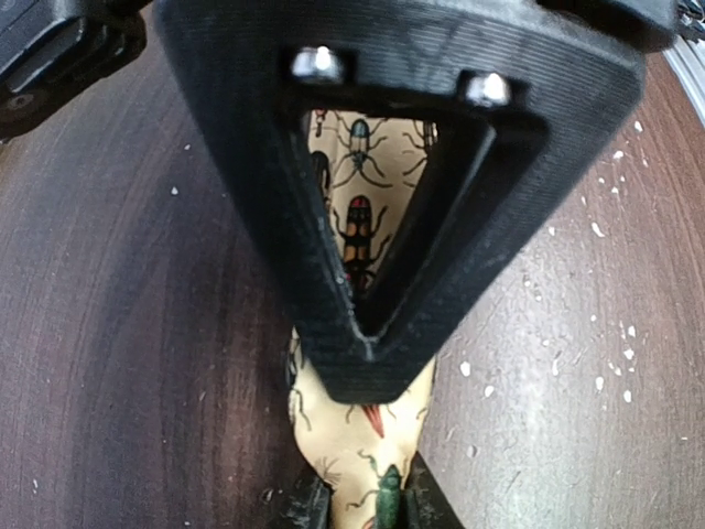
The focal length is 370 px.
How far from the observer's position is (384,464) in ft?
0.244

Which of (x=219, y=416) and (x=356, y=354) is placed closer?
(x=356, y=354)

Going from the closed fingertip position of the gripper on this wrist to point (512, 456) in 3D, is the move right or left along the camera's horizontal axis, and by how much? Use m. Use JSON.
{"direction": "right", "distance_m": 0.044}

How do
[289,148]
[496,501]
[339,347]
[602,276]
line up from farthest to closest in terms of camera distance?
[602,276], [496,501], [339,347], [289,148]

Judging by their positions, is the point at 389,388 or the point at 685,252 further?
the point at 685,252

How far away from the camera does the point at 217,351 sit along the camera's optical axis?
0.108 m

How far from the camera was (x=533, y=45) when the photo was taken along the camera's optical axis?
3.4 centimetres

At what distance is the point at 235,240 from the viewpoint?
0.121 metres

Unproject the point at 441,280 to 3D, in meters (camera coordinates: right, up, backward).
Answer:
(0.013, -0.001, -0.060)

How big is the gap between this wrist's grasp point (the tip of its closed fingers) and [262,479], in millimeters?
31

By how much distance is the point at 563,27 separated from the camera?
0.105 feet

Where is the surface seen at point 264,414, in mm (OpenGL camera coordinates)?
(-29, -41, -102)

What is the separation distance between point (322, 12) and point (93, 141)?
0.563 ft

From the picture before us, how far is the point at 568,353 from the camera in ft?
0.349

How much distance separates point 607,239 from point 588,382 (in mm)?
55

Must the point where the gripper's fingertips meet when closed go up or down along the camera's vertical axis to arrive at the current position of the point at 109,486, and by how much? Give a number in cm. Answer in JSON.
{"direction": "down", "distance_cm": 1.8}

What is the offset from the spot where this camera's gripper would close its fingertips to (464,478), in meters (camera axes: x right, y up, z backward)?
(0.029, -0.006, -0.001)

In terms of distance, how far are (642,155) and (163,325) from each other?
0.702 feet

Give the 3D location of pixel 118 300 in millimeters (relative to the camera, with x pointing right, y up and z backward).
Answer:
(-88, -9, -114)

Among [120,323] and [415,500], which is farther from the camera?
[120,323]

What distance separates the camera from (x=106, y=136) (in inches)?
5.58

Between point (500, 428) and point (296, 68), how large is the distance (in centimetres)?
10.5

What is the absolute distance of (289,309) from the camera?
0.202 feet

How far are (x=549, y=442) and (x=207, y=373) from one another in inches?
4.26

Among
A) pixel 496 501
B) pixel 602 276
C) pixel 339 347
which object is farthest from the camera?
pixel 602 276

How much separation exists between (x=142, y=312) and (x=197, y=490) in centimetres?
6.2

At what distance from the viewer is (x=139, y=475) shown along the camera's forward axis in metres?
0.093
